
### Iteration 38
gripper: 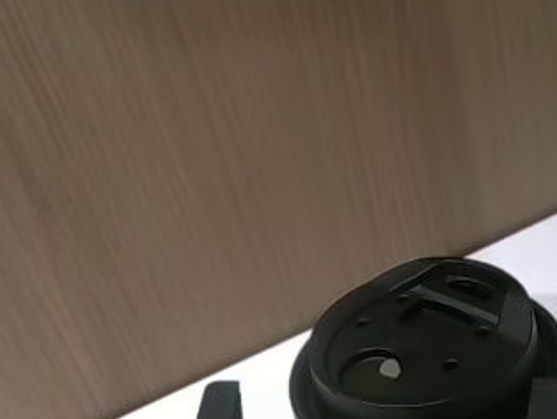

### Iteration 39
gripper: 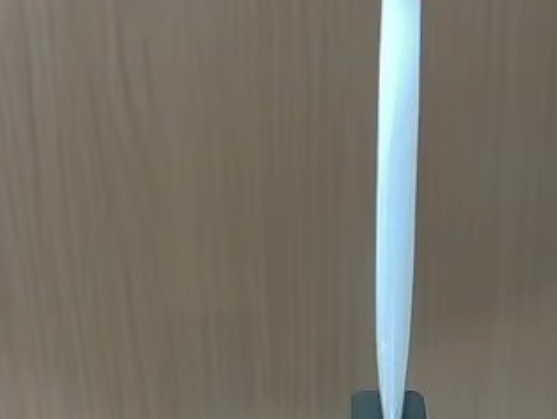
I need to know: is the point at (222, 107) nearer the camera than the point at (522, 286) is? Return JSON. {"answer": true}
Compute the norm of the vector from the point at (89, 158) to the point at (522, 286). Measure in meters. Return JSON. {"answer_m": 0.286}
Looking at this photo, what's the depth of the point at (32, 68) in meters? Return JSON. {"answer_m": 0.294}
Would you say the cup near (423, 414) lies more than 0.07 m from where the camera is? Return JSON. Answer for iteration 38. {"answer": true}
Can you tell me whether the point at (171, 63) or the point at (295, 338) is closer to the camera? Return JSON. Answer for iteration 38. {"answer": "point at (171, 63)"}
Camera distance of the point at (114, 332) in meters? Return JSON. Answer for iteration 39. {"answer_m": 0.325}
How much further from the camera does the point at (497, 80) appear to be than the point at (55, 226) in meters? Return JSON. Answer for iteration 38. {"answer_m": 0.062}
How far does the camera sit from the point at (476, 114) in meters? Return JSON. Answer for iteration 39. {"answer_m": 0.405}
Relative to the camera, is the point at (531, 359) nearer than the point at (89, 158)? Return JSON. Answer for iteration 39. {"answer": false}
